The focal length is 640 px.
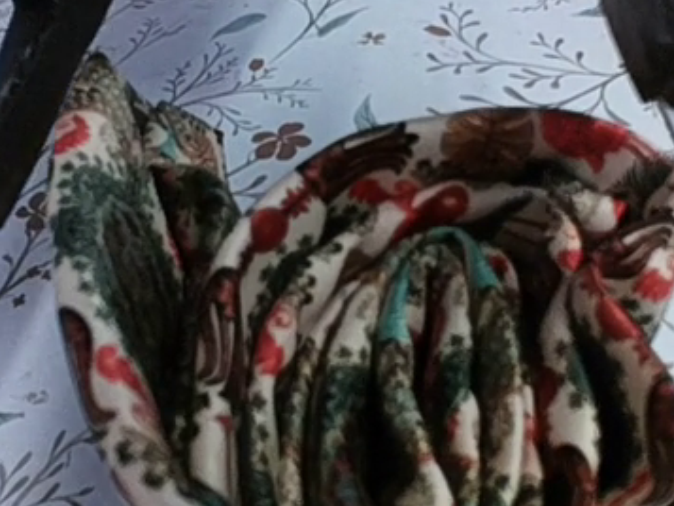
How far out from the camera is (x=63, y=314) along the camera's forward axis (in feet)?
0.179

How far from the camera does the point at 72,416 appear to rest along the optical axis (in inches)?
4.97

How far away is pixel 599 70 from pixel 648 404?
7.16 inches

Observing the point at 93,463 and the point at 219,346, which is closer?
the point at 219,346

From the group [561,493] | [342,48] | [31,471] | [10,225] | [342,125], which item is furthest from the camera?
[342,48]

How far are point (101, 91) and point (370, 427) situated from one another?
60 mm

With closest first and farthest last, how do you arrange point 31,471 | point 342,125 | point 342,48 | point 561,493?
point 561,493 < point 31,471 < point 342,125 < point 342,48

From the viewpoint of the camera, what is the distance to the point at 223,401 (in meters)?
0.063

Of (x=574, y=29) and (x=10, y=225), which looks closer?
(x=10, y=225)

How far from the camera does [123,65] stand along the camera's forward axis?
0.225 meters

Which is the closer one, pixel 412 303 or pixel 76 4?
pixel 412 303

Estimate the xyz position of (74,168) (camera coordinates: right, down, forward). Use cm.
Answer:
(-3.2, -1.0, 7.3)

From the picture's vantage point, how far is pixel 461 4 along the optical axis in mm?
249

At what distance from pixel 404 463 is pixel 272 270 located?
2.8 cm

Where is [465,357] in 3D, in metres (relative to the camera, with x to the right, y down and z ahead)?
(0.015, 0.012, 0.074)

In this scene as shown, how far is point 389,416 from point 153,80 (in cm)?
18.1

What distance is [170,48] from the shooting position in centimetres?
23.2

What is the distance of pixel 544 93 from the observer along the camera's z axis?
0.656 feet

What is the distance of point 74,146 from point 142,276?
0.76 inches

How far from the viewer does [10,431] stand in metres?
0.123

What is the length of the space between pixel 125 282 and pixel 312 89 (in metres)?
0.151

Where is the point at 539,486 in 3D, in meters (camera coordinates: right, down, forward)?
(0.021, 0.025, 0.063)

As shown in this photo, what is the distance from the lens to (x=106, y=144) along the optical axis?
0.266 ft
